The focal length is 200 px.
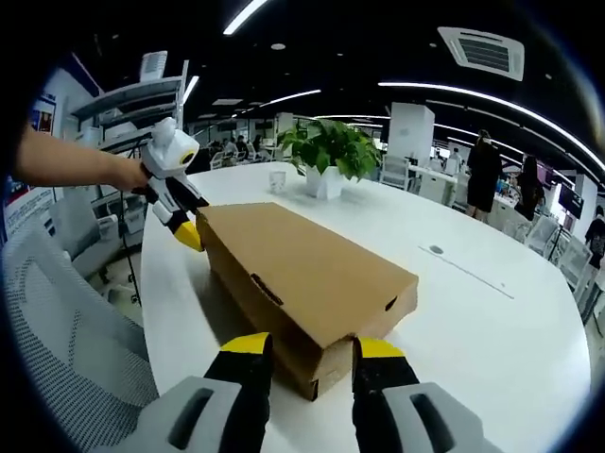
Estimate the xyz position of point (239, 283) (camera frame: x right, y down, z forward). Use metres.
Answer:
(-0.059, 0.034, 0.156)

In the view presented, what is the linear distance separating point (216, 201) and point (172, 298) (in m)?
0.504

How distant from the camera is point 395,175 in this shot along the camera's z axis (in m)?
2.948

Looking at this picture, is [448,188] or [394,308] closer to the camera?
[394,308]

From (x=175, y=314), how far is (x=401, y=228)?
1.890 feet

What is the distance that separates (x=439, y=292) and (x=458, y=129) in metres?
6.589

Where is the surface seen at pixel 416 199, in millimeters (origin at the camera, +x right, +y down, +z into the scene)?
(529, -219, 890)

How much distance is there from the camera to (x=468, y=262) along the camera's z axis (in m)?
0.394

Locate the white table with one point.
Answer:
(492, 321)

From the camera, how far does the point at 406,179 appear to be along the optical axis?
2.855 metres

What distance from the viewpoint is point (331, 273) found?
0.146 metres

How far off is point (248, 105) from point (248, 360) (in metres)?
6.839

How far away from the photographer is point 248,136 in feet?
18.328

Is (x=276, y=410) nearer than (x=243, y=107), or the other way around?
(x=276, y=410)

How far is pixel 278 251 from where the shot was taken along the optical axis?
164mm

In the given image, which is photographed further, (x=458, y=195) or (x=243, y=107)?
(x=243, y=107)

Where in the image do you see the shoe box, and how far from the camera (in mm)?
(302, 274), 142 mm

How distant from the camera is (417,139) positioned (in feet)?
13.823

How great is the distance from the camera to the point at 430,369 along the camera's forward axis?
0.583 ft
